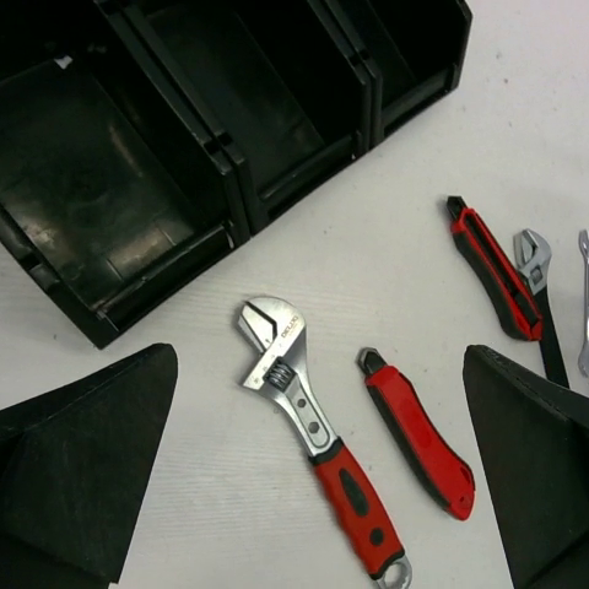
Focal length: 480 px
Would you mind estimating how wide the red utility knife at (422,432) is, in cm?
3.1 cm
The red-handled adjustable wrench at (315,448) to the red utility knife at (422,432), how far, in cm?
8.8 cm
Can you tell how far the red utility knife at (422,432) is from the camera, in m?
0.379 m
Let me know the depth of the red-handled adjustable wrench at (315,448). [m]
0.350 m
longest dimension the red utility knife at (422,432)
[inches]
6.3 in
